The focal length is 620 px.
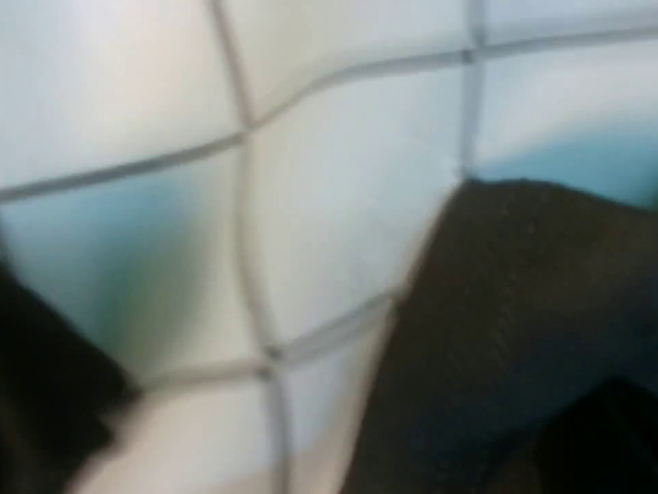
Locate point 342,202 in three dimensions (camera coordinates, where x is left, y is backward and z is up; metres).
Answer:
(-0.002, -0.104, 0.007)

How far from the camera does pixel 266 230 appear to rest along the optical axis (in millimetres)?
103

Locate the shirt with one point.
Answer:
(534, 288)

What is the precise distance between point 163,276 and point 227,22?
0.042 meters

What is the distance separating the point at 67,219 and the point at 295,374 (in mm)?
45

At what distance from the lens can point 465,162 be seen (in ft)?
0.358

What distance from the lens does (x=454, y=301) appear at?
0.103 meters

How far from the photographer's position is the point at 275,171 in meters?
0.103

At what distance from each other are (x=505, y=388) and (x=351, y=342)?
1.06 inches

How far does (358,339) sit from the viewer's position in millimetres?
108

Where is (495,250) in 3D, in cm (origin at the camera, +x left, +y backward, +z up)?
(-2.8, -10.2, -0.1)

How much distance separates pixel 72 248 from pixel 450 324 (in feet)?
0.207

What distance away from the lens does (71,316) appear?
0.338ft

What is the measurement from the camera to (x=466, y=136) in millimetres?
109

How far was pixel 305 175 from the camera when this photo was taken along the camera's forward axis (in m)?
0.103
